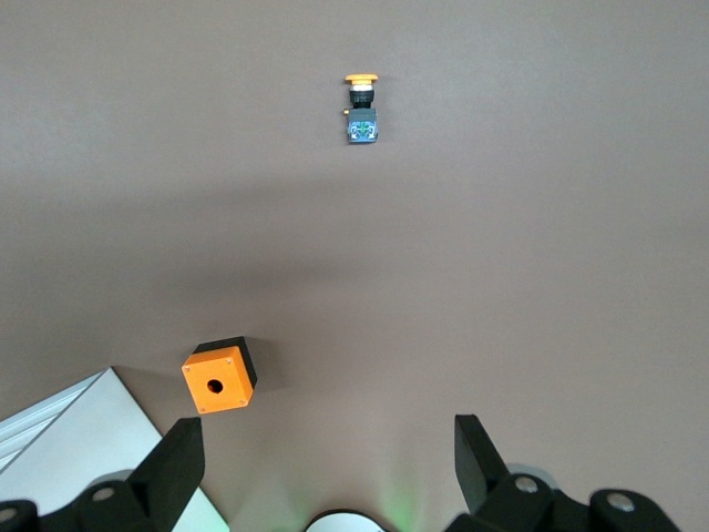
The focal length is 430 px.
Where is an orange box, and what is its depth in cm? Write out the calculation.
Pixel: (219, 374)
Opposite edges: (213, 341), (226, 409)
Size in the image = √((226 - 213)² + (409 - 341)²) = 69 px
Physical size ≈ 9.8 cm
Distance = focal length · physical size / size in the image = 430 · 9.8 / 69 = 61.1 cm
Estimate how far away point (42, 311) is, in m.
0.614
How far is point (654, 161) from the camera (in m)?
0.540
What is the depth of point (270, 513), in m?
0.723
